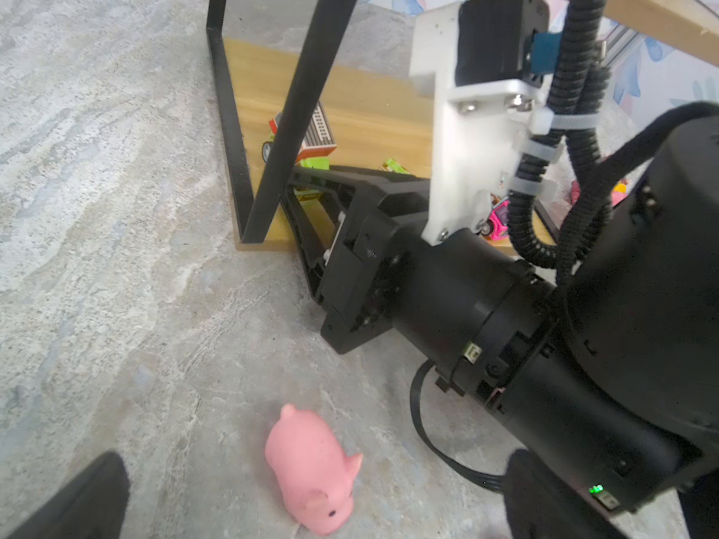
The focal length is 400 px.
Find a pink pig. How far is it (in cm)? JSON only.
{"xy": [315, 472], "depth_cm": 16.2}
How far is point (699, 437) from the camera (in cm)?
10.8
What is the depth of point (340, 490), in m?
0.16
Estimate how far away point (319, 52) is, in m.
0.14
